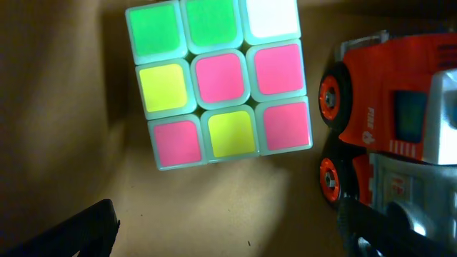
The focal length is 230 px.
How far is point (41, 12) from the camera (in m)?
0.134
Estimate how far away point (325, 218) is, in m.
0.145
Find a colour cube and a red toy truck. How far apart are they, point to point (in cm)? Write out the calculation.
Colour cube: pixel (222, 82), depth ≈ 8.3 cm
Red toy truck: pixel (400, 128), depth ≈ 9.3 cm
Difference across the image ≈ 7.3 cm
Depth difference = 9.3 − 8.3 = 1.0 cm
Total distance = √(difference across the image² + depth difference²) = √(7.3² + 1.0²) = 7.4 cm
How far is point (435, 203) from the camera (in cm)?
8.1
